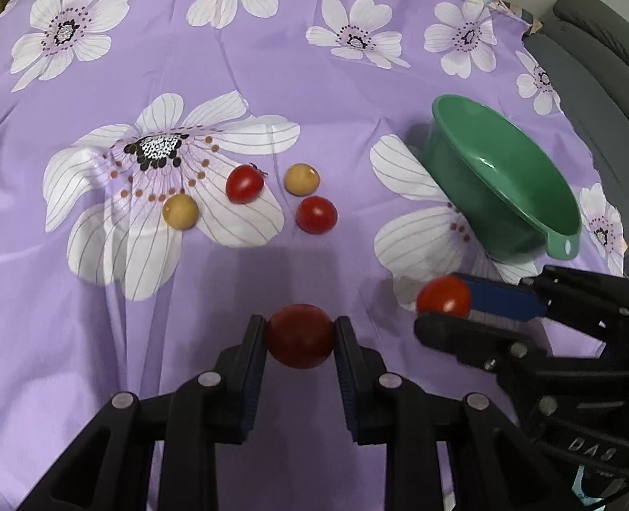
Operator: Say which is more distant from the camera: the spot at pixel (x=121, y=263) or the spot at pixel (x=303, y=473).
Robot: The spot at pixel (x=121, y=263)
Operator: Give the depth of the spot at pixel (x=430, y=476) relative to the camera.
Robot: 1.7 inches
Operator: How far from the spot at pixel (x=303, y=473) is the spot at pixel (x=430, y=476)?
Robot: 4.6 inches
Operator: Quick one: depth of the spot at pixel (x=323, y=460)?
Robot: 5.3 inches
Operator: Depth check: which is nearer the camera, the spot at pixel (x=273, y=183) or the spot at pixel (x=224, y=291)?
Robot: The spot at pixel (x=224, y=291)
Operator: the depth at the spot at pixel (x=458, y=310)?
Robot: 4.8 inches
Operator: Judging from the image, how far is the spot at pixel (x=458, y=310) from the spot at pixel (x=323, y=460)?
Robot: 4.3 inches
